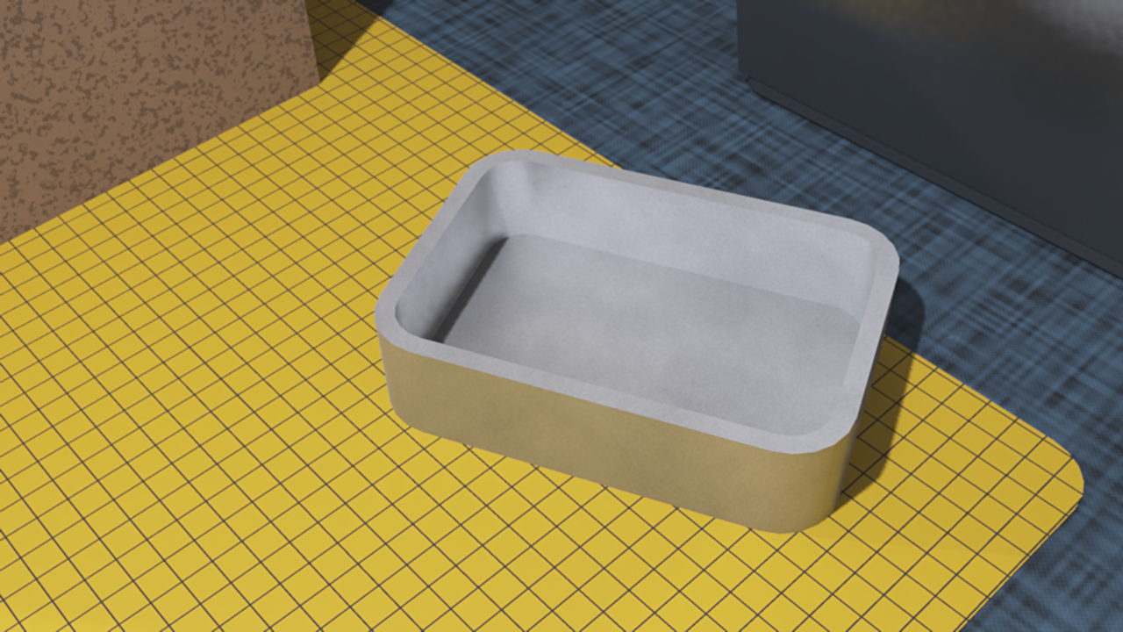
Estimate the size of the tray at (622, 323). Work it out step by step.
Real size ≈ 13.6 cm
Edge pixels: (404, 261), (868, 393)
Size in the image = √((868 - 404)² + (393 - 261)²) = 482 px
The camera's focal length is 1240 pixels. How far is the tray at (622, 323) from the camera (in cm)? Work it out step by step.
Depth = focal length · real size / size in the image = 1240 · 13.6 / 482 = 35.0 cm
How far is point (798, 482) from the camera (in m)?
0.317
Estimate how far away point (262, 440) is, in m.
0.360
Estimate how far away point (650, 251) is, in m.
0.402
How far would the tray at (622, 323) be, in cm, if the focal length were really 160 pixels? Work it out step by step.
Depth = focal length · real size / size in the image = 160 · 13.6 / 482 = 4.5 cm
